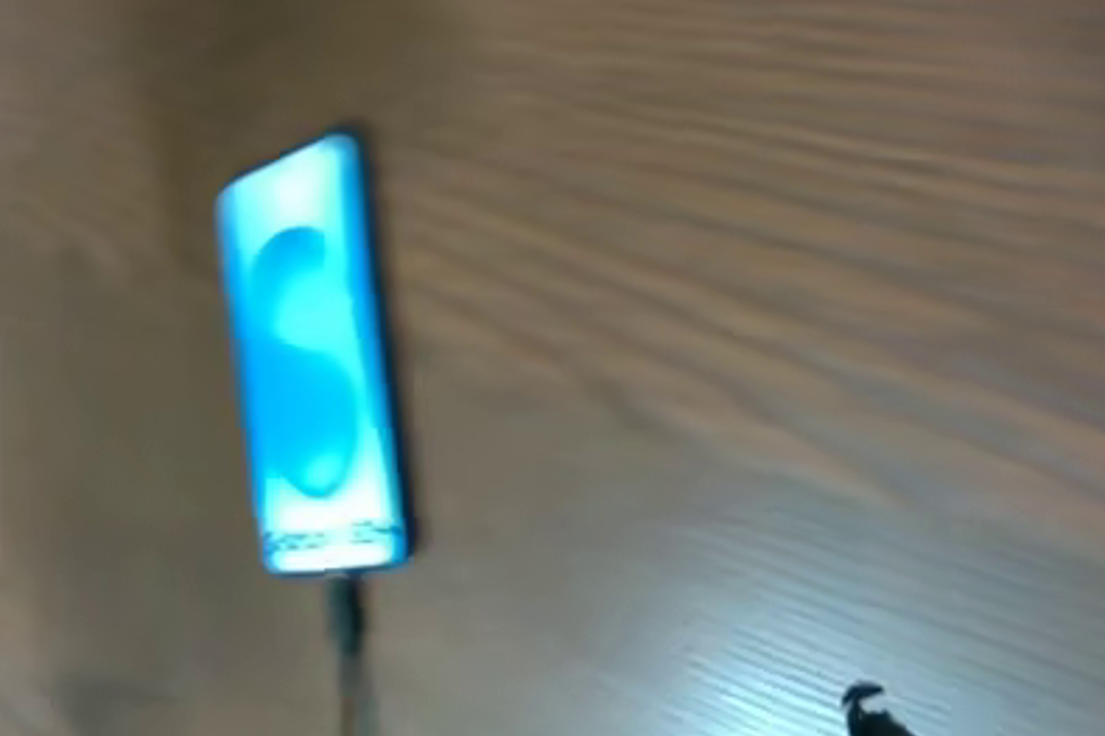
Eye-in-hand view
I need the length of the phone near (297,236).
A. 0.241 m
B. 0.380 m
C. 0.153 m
C
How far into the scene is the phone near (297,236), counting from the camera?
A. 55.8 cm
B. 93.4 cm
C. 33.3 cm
C
